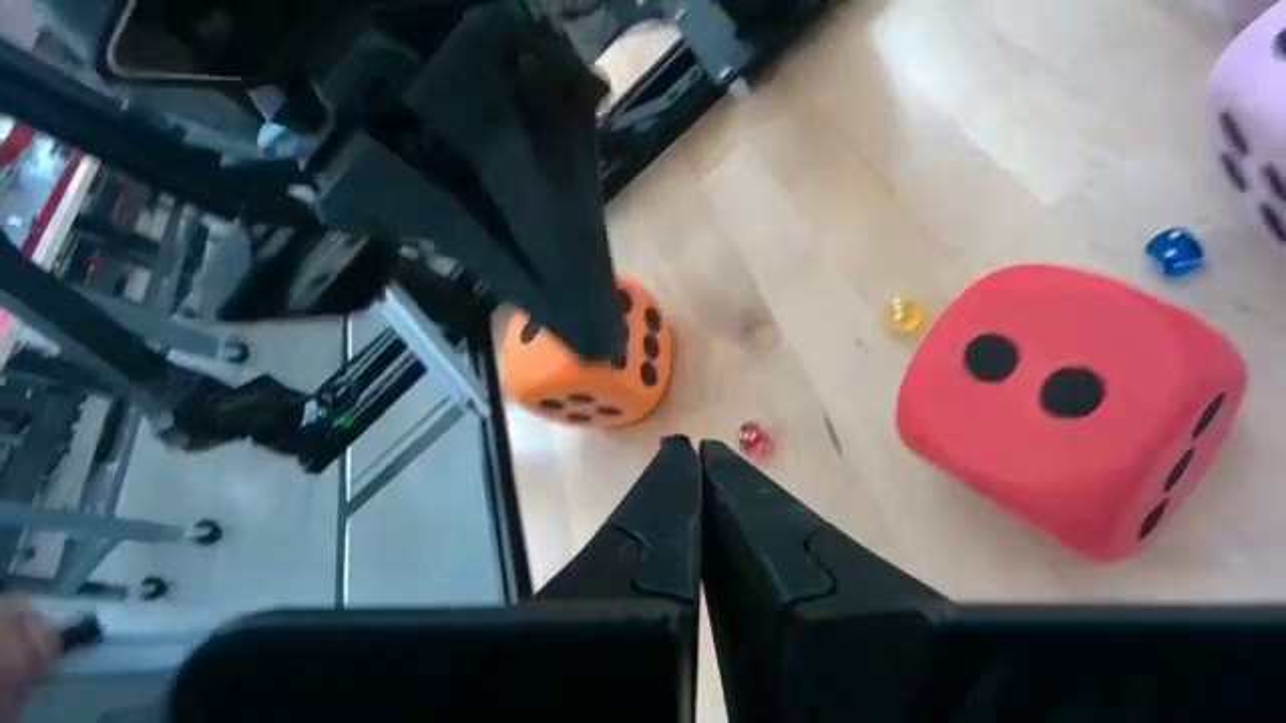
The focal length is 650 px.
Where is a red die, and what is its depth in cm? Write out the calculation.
Pixel: (1069, 398)
Endpoints: (1002, 505), (1135, 290)
Size in the image = √((1135 − 1002)² + (505 − 290)²) = 253 px
Physical size ≈ 7.9 cm
Depth = focal length × physical size / size in the image = 650 × 7.9 / 253 = 20.3 cm
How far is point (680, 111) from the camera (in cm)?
49.9
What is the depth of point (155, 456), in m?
3.304
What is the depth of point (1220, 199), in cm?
26.2
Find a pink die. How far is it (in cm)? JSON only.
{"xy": [1248, 81], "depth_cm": 20.6}
